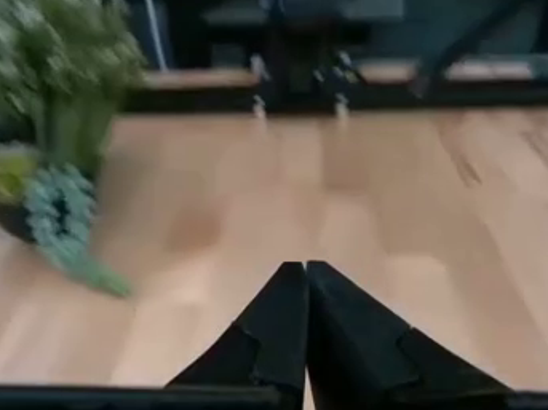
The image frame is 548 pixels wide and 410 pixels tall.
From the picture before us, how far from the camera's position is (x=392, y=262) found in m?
0.425

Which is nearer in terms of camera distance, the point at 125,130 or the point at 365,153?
the point at 365,153

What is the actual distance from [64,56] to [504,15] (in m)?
0.507

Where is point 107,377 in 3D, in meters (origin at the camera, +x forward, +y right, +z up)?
(0.335, -0.109, -0.113)

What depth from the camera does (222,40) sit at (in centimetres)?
97.3

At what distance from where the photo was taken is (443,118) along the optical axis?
66.7 cm

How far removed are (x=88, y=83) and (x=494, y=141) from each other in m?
0.450

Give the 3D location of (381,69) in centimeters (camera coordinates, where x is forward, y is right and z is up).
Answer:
(74.3, 15.3, 19.4)

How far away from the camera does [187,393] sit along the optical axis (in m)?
0.036

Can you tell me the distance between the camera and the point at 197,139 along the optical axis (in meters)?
0.638

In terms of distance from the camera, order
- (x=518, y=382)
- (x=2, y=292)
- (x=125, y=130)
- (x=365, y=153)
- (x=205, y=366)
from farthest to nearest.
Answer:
1. (x=125, y=130)
2. (x=365, y=153)
3. (x=2, y=292)
4. (x=518, y=382)
5. (x=205, y=366)

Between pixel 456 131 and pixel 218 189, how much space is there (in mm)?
304

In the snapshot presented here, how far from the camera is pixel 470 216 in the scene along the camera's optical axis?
0.478m

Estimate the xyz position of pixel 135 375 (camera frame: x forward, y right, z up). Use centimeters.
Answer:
(33.6, -9.1, -11.2)

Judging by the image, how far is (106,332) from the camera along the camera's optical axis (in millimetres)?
369

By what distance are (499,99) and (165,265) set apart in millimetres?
502

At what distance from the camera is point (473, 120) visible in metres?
0.659

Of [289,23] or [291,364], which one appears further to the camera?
[289,23]

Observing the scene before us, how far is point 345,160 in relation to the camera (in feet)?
1.897

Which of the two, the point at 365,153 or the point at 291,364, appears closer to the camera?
the point at 291,364

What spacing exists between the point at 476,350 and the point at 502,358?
0.016 metres

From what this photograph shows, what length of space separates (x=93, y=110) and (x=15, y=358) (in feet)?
0.699

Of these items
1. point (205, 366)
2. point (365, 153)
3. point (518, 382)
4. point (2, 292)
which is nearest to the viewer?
point (205, 366)
